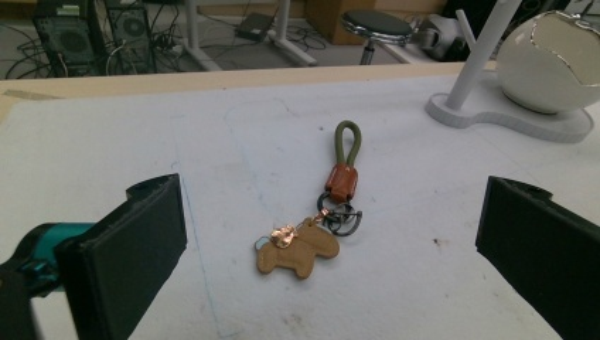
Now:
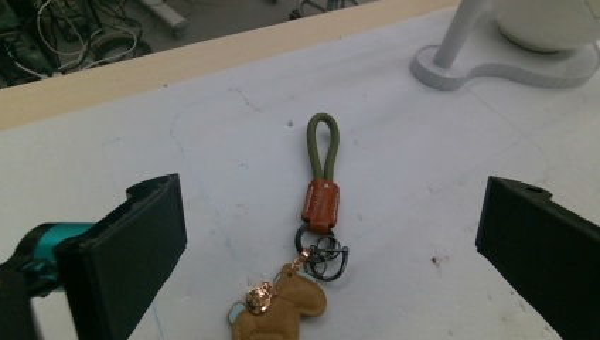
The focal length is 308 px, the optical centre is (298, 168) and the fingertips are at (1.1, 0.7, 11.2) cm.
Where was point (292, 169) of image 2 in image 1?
[319, 158]
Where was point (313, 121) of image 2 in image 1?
[340, 125]
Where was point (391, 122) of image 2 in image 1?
[406, 140]
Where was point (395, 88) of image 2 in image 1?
[411, 119]
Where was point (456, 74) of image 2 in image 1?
[464, 114]
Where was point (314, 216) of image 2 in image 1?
[336, 187]
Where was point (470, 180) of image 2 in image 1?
[471, 191]
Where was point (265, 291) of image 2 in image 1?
[288, 230]
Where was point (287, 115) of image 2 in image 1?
[320, 123]
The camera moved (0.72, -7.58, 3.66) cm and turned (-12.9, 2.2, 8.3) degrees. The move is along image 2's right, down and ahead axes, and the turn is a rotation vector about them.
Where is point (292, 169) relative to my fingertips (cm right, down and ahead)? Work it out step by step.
In image 1: (319, 158)
Lens distortion: small
With the camera's turn undone = (319, 158) rotated by (12.9, -2.2, -8.3) degrees = (301, 85)
Parallax in y = 85 − 169 = -84 px
Pixels from centre = 85 − 168 = -83 px
Depth = (focal length × move down − pixels from centre × move ahead) / parallax = (308 × (-7.58) − (-83) × 3.66) / (-84) = (-2334.64 − (-303.78)) / (-84) = -2030.86 / (-84) = 24.2 cm
Right of the camera = (x − centre x) × depth / focal length = (292 − 298) × 24.2 / 308 = -0.5 cm
Down from the camera = (y − centre y) × depth / focal length = (169 − 168) × 24.2 / 308 = 0.1 cm
Offset = (right, down, depth) − fingertips = (-0.5, 0.1, 24.2) − (1.1, 0.7, 11.2) = (-1.6, -0.6, 13.0) cm
Between the fingers? no
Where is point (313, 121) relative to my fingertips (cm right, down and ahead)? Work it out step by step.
In image 1: (340, 125)
Lens distortion: small
With the camera's turn undone = (340, 125) rotated by (12.9, -2.2, -8.3) degrees = (318, 46)
Parallax in y = 46 − 121 = -75 px
Pixels from centre = 46 − 168 = -122 px
Depth = (focal length × move down − pixels from centre × move ahead) / parallax = (308 × (-7.58) − (-122) × 3.66) / (-75) = (-2334.64 − (-446.52)) / (-75) = -1888.12 / (-75) = 25.2 cm
Right of the camera = (x − centre x) × depth / focal length = (313 − 298) × 25.2 / 308 = 1.2 cm
Down from the camera = (y − centre y) × depth / focal length = (121 − 168) × 25.2 / 308 = -3.8 cm
Offset = (right, down, depth) − fingertips = (1.2, -3.8, 25.2) − (1.1, 0.7, 11.2) = (0.1, -4.5, 14.0) cm
Between the fingers? no
